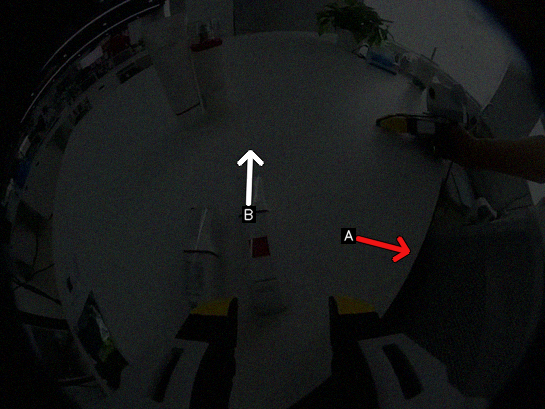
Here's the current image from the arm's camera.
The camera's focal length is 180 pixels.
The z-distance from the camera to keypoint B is 20.9 cm.
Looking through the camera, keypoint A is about 16.7 cm away.
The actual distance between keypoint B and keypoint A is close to 22.2 cm.
